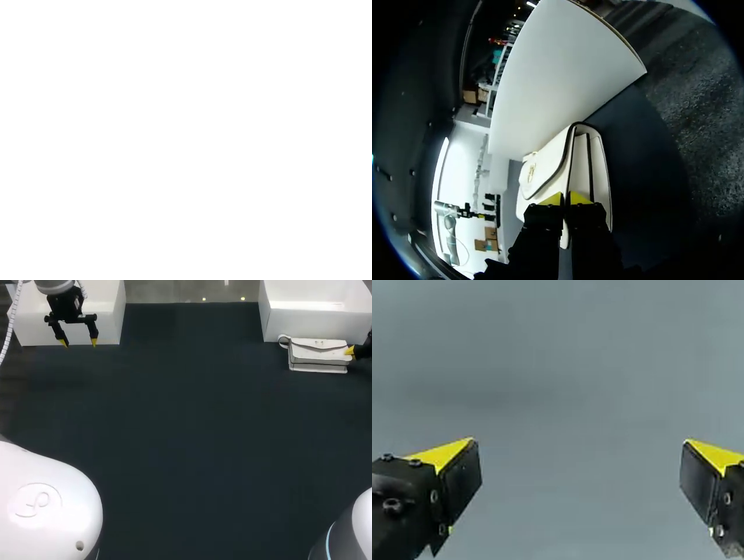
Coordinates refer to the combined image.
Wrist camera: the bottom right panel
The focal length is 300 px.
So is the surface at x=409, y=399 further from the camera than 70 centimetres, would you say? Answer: no
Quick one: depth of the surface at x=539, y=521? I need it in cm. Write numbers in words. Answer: thirty-one centimetres
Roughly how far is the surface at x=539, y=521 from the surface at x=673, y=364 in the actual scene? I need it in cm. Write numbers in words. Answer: twenty-one centimetres
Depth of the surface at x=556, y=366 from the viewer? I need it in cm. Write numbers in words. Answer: twenty-seven centimetres
